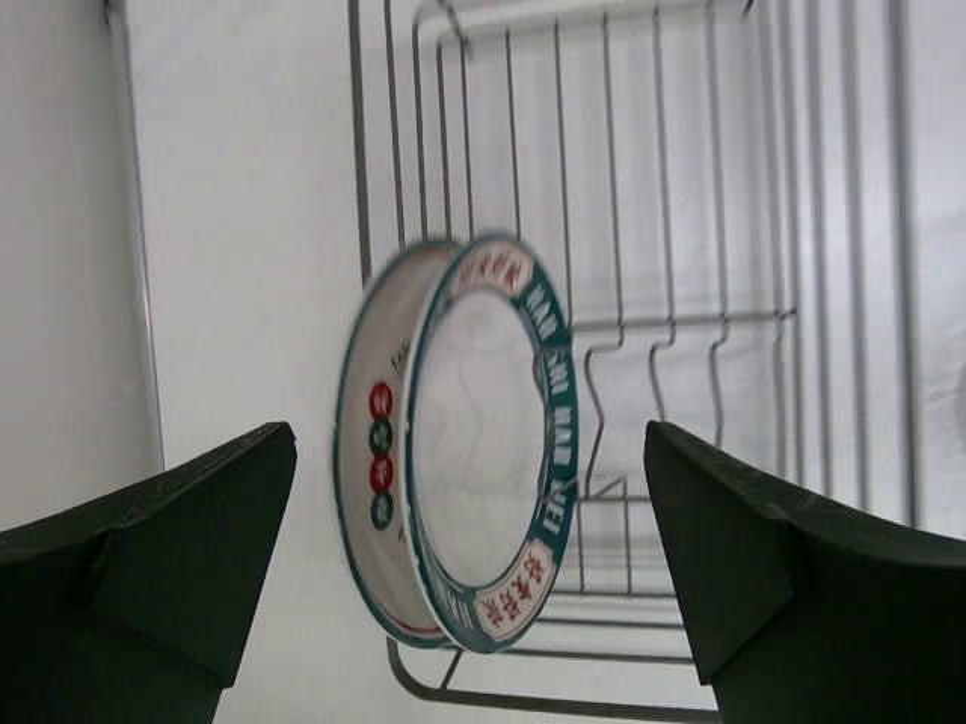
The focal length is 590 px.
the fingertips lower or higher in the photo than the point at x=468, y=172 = lower
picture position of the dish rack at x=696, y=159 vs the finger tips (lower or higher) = higher
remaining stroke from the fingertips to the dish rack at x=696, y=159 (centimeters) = 25.4
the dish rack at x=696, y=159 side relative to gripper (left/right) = right
